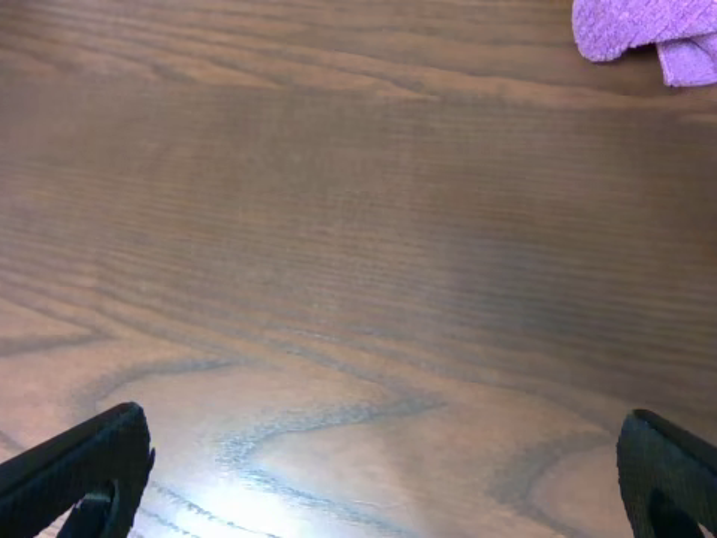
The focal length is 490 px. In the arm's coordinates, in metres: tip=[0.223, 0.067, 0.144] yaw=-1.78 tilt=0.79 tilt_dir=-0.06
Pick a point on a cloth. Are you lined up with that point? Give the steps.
Cloth: pixel (713, 35)
Where the gripper would land if lowered straight down: (426, 444)
Error right in the picture ≈ 0.164 m
Error up in the picture ≈ 0.210 m
Picture right, in the arm's axes = (cos(yaw), sin(yaw)) = (cos(-1.78), sin(-1.78)) = (-0.208, -0.978)
Picture up, in the arm's axes = (-sin(yaw), cos(yaw)) = (0.978, -0.208)
Move = error right × picture right + error up × picture up = 0.164 × (-0.208, -0.978) + 0.210 × (0.978, -0.208) = (0.171, -0.204) m
Target = tip + move = (0.223, 0.067) + (0.171, -0.204) = (0.394, -0.137) m
Length of the move = √(0.171² + (-0.204)²) = 0.266 m
Lined up (within 0.02 m)? 0.266 ≥ 0.02, so no
